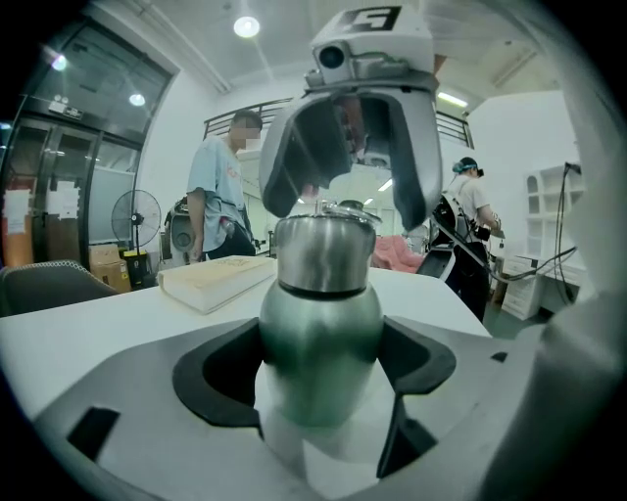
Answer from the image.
Find the distance between the travel cup at <317, 313> and the surface at <289, 266>. approx. 1.1 inches
Depth estimate for the surface at <228, 195>, please. approx. 25.0 inches
Less than 5.6 inches between the lens and the travel cup at <317, 313>? yep
